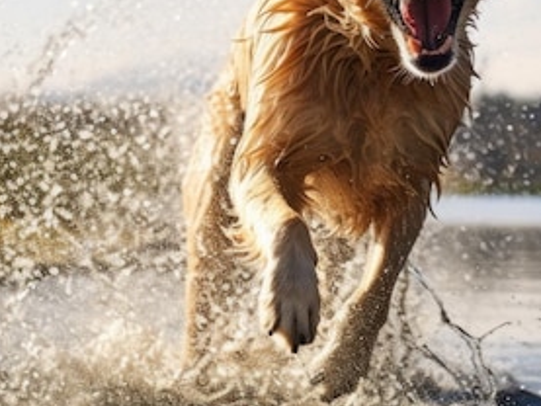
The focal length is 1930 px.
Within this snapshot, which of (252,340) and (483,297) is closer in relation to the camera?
(252,340)

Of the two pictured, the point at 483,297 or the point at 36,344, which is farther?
the point at 483,297

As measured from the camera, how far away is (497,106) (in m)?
13.6

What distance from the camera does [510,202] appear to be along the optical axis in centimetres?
4670

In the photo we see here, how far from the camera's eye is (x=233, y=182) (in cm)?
759

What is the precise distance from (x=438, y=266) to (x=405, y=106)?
8578mm

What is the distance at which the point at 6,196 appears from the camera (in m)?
10.8

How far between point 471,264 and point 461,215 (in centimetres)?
1206

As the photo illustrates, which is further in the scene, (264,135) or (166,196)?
(166,196)

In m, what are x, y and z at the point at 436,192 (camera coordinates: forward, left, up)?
(7.86, -0.68, 0.04)

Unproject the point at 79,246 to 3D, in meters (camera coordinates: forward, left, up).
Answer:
(9.45, 0.93, -0.21)

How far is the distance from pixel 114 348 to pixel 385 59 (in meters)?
1.90

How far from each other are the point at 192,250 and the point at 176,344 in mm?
746

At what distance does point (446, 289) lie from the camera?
13576 mm

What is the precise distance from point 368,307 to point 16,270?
9.03 ft

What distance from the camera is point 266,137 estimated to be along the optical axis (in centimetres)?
729

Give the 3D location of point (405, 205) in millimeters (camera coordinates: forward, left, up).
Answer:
(7497, -525, -12)

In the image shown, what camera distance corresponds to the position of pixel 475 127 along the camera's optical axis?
13985 millimetres

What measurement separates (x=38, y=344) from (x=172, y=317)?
86 cm

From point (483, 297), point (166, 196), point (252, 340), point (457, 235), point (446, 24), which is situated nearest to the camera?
point (446, 24)

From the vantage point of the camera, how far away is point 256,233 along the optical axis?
6951mm

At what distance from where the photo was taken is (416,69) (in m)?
6.81

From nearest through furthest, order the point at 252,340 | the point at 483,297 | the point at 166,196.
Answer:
the point at 252,340 → the point at 166,196 → the point at 483,297
